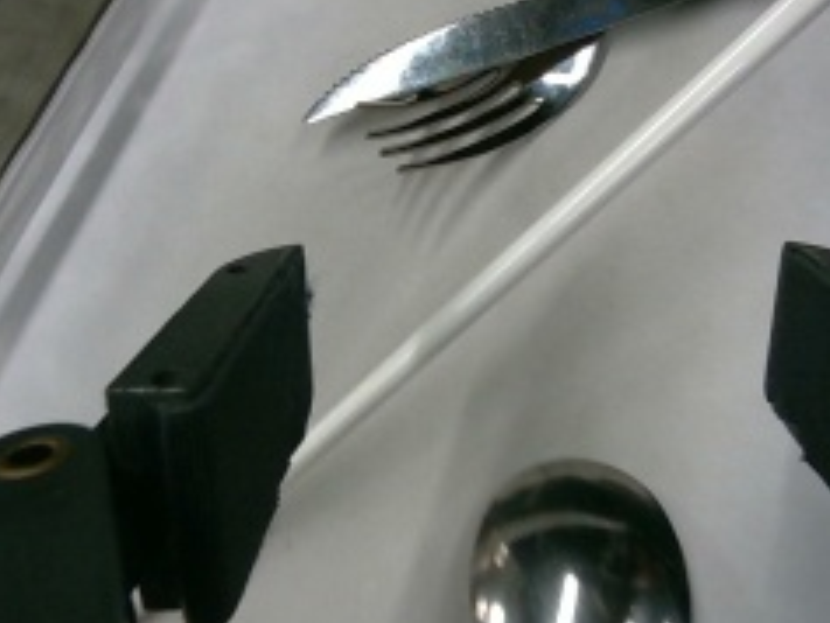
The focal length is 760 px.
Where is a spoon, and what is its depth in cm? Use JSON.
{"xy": [576, 572], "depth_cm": 12.8}
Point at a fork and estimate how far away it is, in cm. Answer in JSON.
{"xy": [488, 110], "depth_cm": 17.4}
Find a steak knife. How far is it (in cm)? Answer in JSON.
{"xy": [513, 29], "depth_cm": 17.6}
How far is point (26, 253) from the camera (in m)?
0.174
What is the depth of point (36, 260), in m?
0.174
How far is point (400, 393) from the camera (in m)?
0.153
